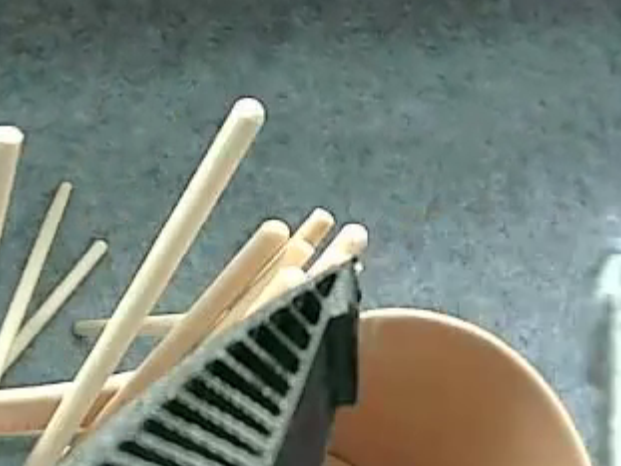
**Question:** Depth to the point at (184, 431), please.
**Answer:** 100 millimetres from the camera.

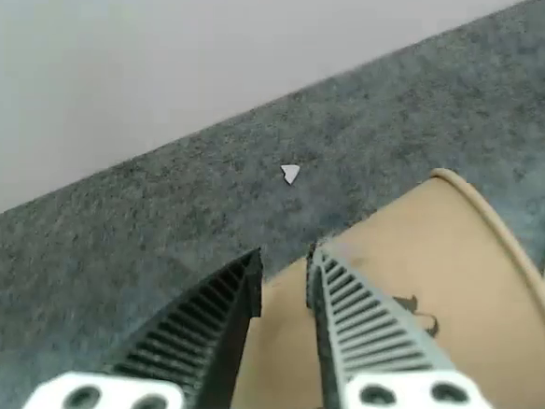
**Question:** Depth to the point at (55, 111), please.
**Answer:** 315 millimetres from the camera.

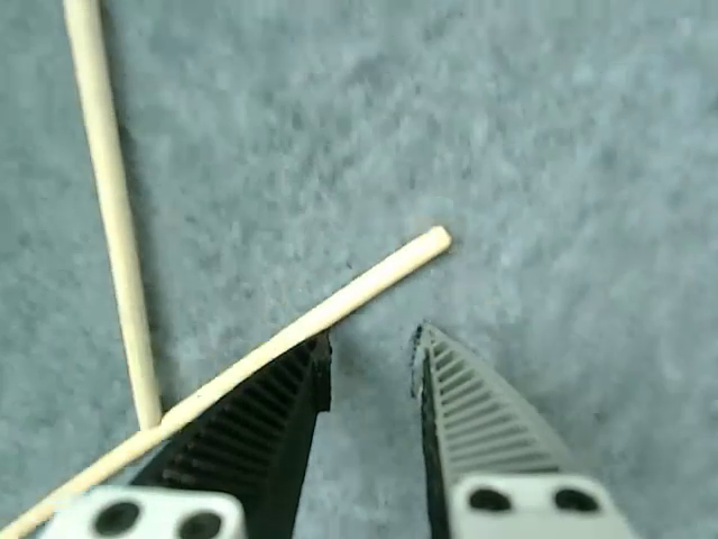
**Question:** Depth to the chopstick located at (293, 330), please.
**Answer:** 122 millimetres from the camera.

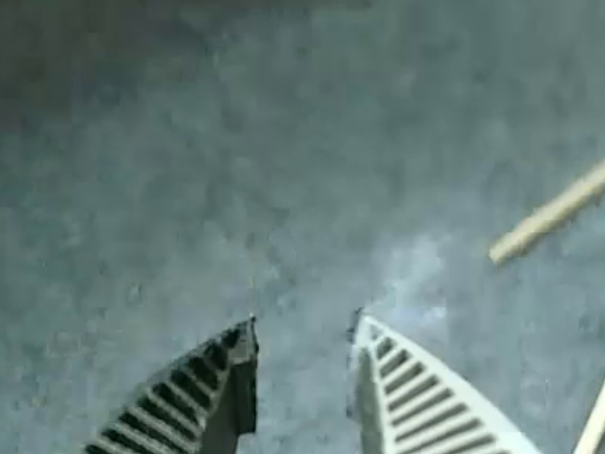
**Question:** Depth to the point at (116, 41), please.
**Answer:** 353 millimetres from the camera.

